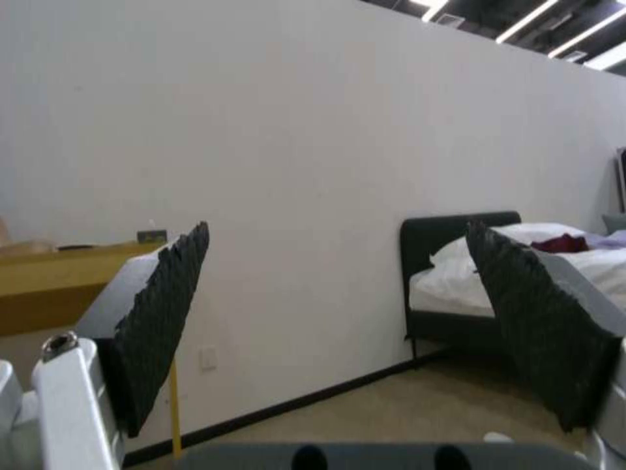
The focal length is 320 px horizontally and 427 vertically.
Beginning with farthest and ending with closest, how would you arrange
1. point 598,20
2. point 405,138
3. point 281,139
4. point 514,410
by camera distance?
point 598,20, point 405,138, point 281,139, point 514,410

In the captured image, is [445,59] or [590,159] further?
[590,159]

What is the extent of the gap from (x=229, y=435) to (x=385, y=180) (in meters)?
1.55

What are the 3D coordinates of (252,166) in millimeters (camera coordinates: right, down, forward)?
(-357, -301, 1843)

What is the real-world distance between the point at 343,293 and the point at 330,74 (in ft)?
3.54

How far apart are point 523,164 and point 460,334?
175.7 centimetres

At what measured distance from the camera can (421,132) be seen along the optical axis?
2401 millimetres

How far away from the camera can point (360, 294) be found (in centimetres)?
210.4

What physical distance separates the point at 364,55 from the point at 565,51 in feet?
18.32

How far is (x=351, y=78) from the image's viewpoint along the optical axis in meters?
2.17

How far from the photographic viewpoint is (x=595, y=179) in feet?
11.12

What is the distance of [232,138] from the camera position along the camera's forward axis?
1797 millimetres

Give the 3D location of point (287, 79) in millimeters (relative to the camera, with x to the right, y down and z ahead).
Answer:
(-167, -723, 1959)

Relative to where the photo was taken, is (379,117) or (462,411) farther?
(379,117)

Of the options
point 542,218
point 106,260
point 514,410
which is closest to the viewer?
point 106,260

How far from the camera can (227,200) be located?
1771 mm

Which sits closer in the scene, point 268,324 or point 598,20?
point 268,324

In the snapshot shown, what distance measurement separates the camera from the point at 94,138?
1.51 meters

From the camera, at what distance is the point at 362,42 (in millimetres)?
2225

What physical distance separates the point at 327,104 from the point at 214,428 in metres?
1.58

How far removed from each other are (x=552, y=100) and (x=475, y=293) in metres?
2.43

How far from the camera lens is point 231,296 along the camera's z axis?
1753 mm

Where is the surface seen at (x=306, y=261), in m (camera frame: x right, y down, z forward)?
(-0.050, 0.117, 1.955)
